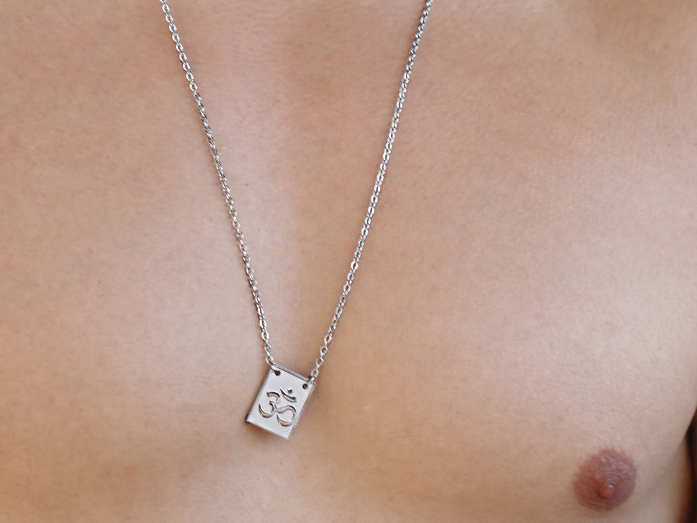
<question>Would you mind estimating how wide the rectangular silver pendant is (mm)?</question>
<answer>16 millimetres</answer>
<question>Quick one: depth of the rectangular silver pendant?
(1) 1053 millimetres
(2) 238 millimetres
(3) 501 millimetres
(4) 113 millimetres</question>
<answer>3</answer>
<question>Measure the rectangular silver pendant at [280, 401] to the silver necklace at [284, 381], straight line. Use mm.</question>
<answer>7 millimetres</answer>
